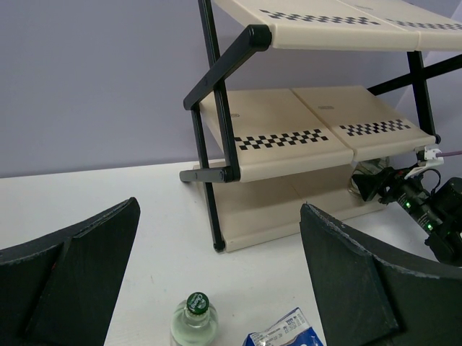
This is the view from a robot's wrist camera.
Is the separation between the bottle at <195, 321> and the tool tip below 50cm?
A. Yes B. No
A
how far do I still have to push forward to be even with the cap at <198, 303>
1.3cm
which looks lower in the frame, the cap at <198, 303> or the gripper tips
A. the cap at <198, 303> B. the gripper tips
A
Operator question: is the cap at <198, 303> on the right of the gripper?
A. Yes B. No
B
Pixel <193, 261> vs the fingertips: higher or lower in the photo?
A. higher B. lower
B
